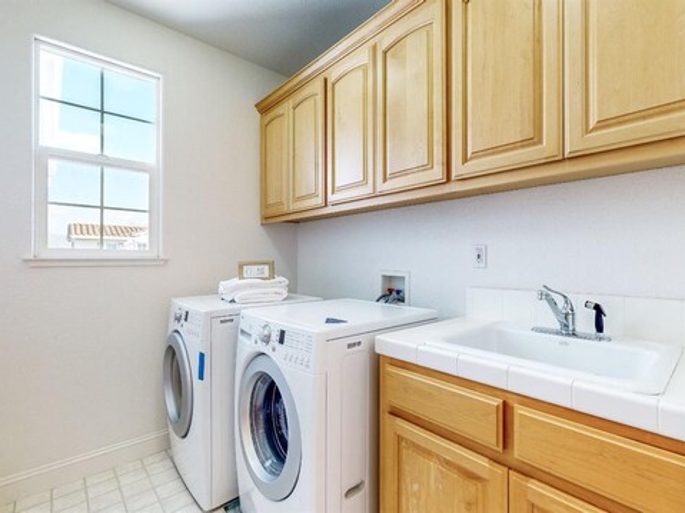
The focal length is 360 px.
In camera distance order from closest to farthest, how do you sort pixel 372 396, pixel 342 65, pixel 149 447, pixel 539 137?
pixel 539 137 → pixel 372 396 → pixel 342 65 → pixel 149 447

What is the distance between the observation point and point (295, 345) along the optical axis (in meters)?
1.32

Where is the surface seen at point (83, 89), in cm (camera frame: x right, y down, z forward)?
(-143, -93, 219)

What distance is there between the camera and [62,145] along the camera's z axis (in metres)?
2.12

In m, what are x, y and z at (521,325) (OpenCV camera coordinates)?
(0.75, 0.29, 1.45)

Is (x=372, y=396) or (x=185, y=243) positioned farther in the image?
(x=185, y=243)

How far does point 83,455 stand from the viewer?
2133 mm

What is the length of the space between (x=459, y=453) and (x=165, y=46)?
2697mm

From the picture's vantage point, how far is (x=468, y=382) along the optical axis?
1.00m

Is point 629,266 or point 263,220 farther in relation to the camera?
point 263,220

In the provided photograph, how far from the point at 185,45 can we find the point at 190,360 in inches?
76.9

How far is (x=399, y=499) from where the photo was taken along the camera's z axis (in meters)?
1.22

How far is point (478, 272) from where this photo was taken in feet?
5.39

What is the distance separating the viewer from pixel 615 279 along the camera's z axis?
1.21 meters

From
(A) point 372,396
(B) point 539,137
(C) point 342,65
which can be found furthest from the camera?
(C) point 342,65

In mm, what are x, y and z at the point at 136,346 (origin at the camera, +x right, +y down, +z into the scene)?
(-1194, 532, 2280)

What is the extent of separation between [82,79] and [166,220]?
0.87 m

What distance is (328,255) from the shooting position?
260 cm

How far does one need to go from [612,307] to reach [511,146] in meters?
0.68

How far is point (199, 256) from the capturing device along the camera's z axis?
2.48m

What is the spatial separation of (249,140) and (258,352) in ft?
5.52

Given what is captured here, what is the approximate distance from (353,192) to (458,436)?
1.20m

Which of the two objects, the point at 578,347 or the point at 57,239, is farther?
the point at 57,239
